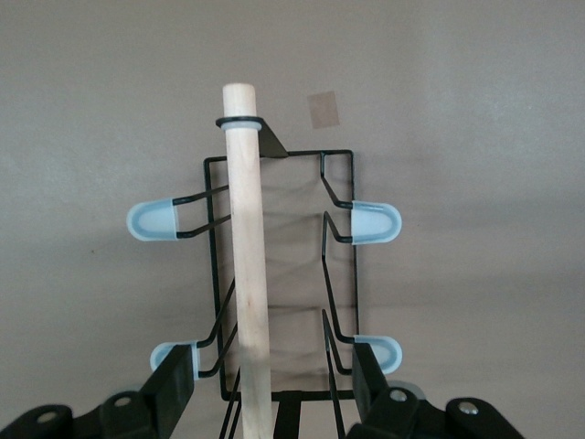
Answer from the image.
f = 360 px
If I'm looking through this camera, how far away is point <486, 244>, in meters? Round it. About 0.31m.
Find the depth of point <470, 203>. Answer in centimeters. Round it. About 31cm.
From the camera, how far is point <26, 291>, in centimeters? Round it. About 34cm.
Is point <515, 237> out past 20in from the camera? No.
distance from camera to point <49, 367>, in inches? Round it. About 14in.
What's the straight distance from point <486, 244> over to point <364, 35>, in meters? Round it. About 0.21m.
